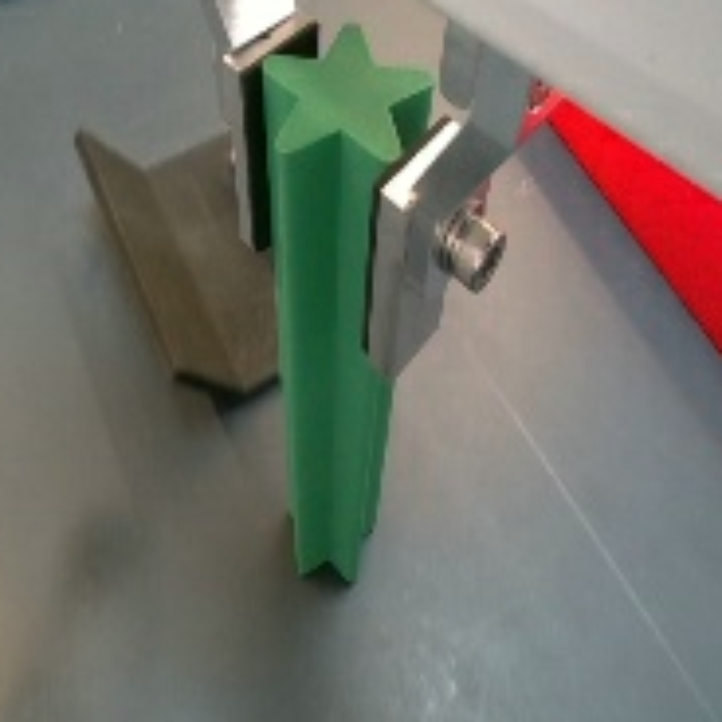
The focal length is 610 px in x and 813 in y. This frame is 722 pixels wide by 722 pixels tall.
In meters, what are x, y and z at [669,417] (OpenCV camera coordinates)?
(0.135, 0.019, 0.280)

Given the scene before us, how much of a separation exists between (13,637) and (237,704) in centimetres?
8.5

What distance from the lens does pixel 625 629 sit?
0.235m

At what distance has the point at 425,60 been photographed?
38.3 cm

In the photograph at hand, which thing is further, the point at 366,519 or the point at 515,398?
the point at 515,398

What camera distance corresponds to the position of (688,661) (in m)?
0.232

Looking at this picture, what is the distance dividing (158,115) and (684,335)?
0.287 meters

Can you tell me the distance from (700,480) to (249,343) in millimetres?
196

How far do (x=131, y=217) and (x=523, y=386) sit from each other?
0.606 feet

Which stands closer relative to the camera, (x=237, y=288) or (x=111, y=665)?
(x=111, y=665)

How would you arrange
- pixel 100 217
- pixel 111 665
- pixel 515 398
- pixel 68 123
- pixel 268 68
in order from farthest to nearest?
pixel 68 123 → pixel 100 217 → pixel 515 398 → pixel 111 665 → pixel 268 68

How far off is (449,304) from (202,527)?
0.459 ft

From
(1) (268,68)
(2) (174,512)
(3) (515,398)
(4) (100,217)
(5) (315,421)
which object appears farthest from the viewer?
(4) (100,217)

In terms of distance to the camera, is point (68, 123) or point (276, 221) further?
point (68, 123)

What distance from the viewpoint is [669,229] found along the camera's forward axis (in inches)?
12.13

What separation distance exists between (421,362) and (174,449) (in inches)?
4.45

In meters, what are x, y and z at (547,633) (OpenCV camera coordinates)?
(0.069, 0.077, 0.232)

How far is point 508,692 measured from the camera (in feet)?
0.724

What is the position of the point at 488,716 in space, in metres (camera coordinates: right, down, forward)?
(0.045, 0.094, 0.216)

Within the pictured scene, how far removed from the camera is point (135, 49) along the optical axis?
0.369 m

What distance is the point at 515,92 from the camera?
3.86 inches

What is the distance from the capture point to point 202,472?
248 millimetres

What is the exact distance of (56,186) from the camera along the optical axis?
31.3cm
